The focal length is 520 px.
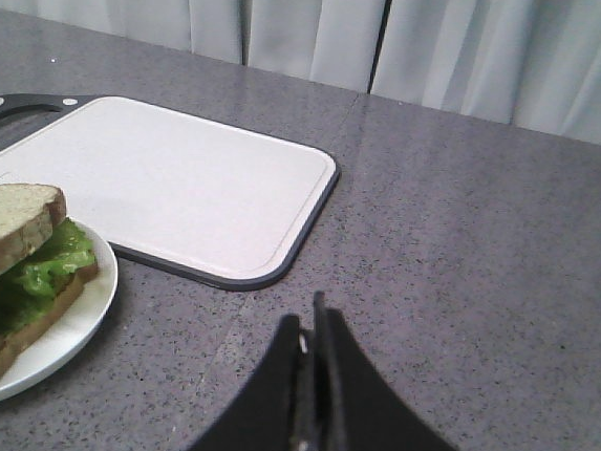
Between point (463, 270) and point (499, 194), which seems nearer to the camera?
point (463, 270)

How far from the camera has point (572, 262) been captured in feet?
1.569

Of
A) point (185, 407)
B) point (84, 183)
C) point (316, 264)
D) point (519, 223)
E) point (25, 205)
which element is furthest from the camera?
point (519, 223)

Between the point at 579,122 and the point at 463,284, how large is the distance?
389 mm

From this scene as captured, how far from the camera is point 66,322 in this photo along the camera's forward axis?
0.350 meters

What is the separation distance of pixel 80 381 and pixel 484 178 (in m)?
0.457

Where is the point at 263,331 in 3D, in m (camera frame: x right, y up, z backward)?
(-0.026, -0.075, -0.368)

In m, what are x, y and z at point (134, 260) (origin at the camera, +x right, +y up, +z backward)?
(-0.130, -0.027, -0.408)

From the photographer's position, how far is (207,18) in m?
0.743

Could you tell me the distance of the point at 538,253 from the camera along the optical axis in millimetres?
484

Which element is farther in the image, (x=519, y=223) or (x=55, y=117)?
(x=55, y=117)

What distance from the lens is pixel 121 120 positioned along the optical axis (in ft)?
1.883

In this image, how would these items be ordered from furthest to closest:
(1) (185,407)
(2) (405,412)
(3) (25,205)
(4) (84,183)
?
(4) (84,183) → (3) (25,205) → (1) (185,407) → (2) (405,412)

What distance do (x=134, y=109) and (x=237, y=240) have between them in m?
0.260

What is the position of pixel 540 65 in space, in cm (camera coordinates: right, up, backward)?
(31.0, 20.7, -66.7)

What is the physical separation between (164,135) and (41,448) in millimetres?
350

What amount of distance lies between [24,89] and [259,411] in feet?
2.158

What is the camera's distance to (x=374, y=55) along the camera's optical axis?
0.712 meters

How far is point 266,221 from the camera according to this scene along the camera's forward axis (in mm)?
460

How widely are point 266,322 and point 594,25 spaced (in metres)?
0.548

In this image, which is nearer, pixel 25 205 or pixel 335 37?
pixel 25 205

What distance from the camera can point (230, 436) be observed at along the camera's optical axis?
70 mm

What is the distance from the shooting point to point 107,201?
455 mm
